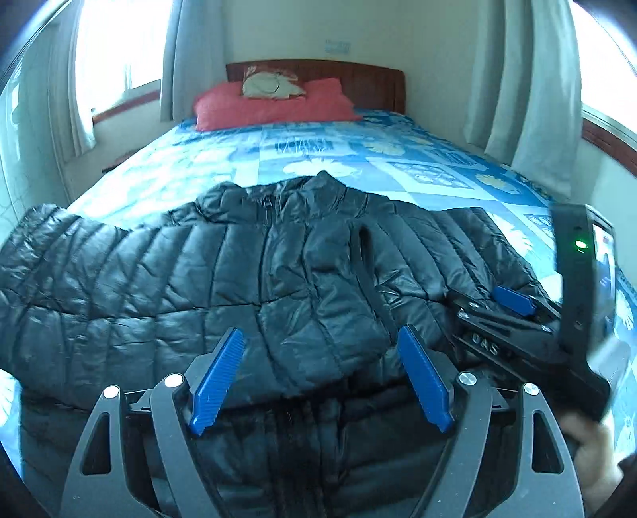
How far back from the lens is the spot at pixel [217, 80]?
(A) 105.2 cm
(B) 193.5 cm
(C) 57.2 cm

A

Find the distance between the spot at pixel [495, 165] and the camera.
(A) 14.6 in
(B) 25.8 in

B

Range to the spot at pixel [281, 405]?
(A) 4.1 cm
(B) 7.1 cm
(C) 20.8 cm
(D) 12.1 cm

D

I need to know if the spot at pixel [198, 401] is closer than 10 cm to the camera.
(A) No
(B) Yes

B

